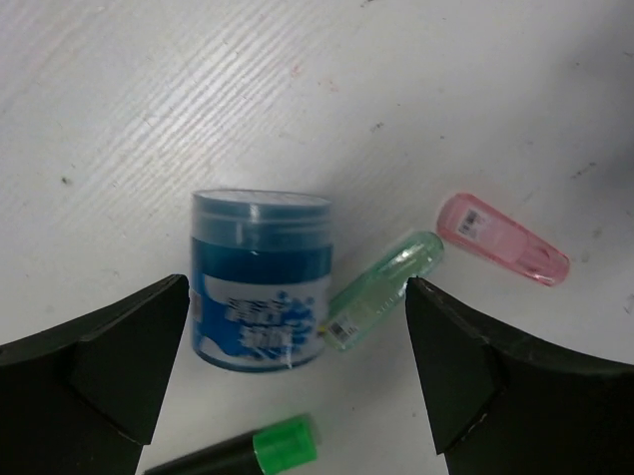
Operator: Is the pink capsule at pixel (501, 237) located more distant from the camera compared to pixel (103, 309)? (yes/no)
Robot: yes
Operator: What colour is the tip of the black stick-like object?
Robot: Bright green
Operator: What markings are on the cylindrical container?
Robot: It has a blue and white label with blurry white lettering and blue splash-like spots.
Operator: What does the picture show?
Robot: A blue cylindrical container sits between two dark gripper fingers on a scuffed pale surface, with a green and a pink translucent capsule-shaped item and a black stick-like object with a green end nearby.
